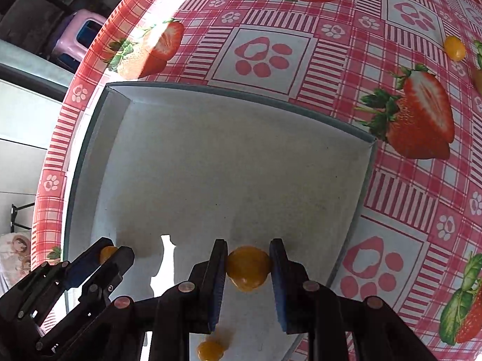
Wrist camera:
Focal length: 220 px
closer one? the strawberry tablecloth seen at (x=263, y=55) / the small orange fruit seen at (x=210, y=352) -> small orange fruit
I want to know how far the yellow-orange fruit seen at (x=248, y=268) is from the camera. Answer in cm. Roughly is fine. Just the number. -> 11
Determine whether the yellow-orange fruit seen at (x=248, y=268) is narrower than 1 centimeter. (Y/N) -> N.
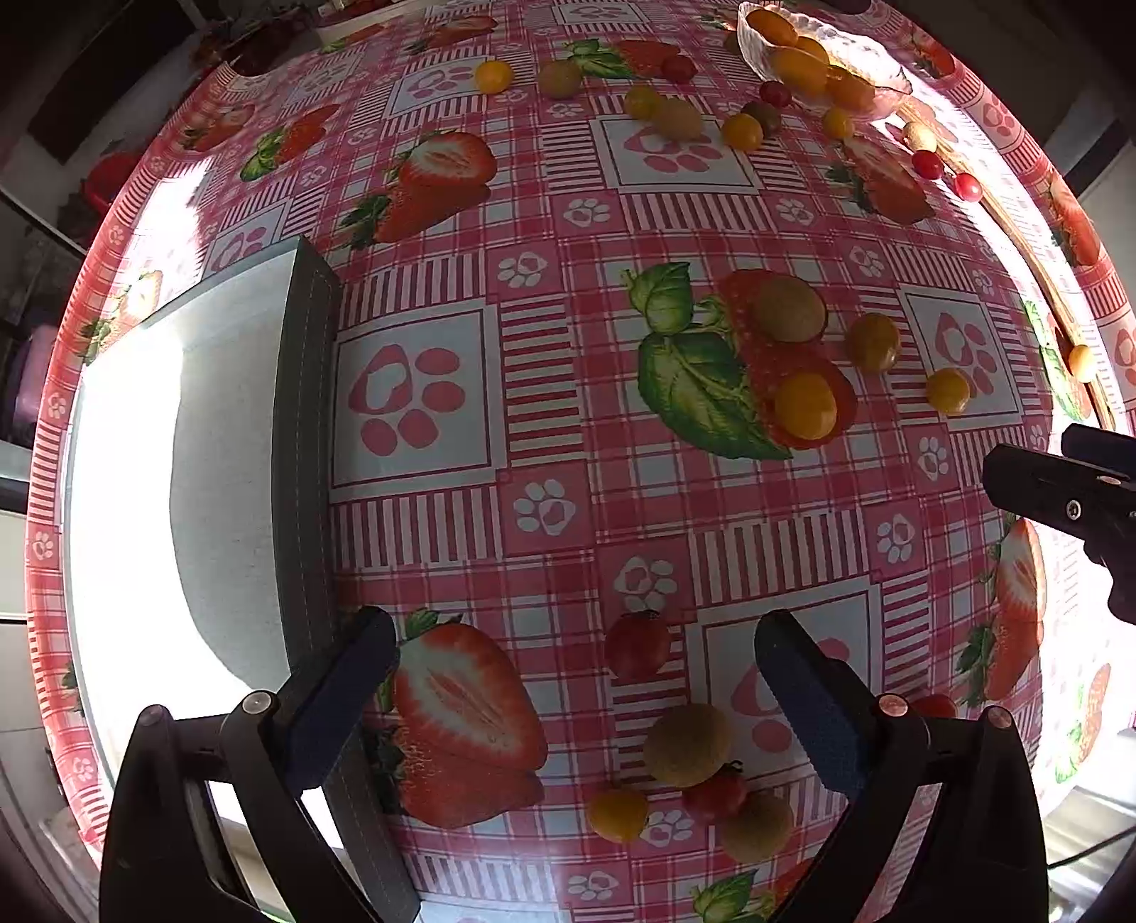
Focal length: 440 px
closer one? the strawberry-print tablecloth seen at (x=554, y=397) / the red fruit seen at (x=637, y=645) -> red fruit
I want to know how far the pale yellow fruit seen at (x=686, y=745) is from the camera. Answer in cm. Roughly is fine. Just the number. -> 11
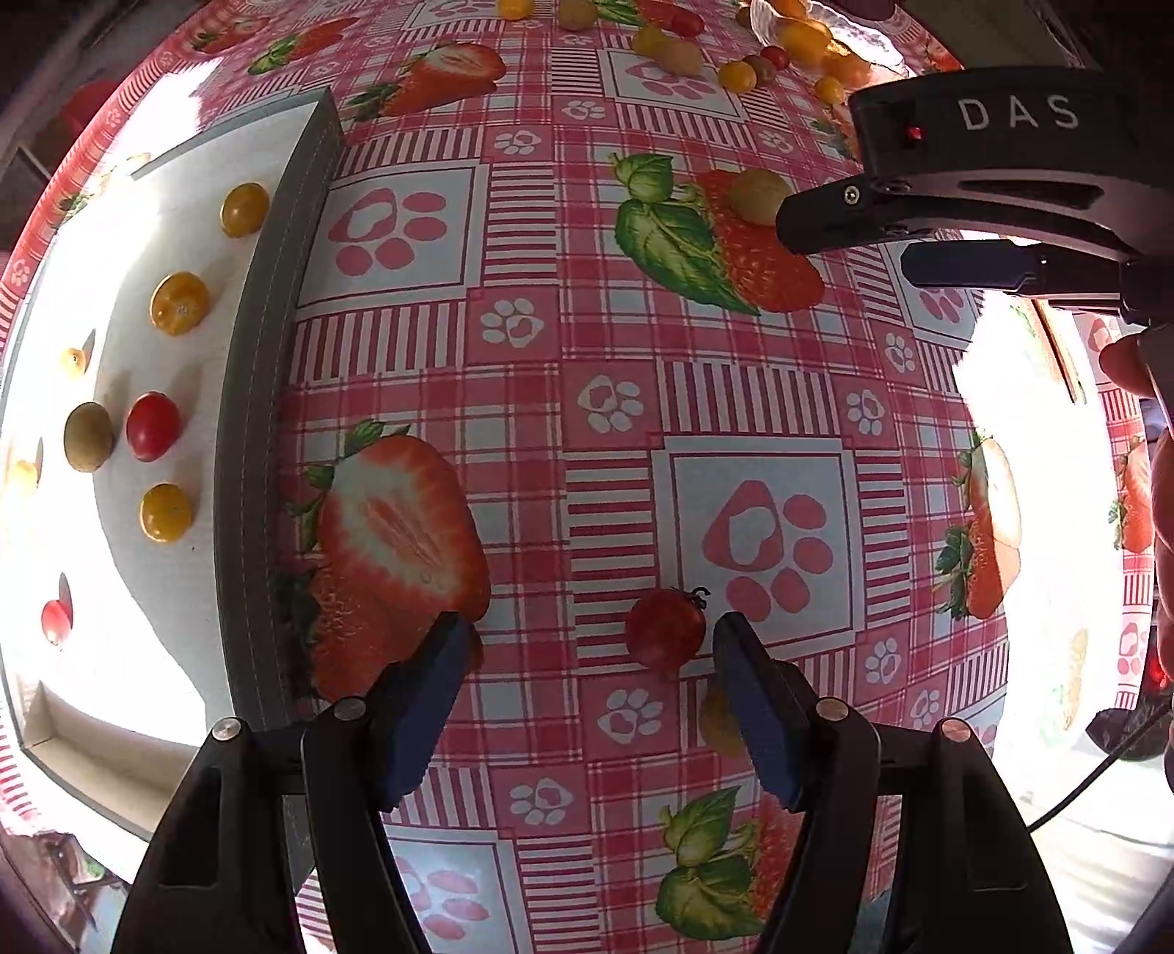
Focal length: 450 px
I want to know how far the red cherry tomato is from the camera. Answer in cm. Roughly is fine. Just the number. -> 11
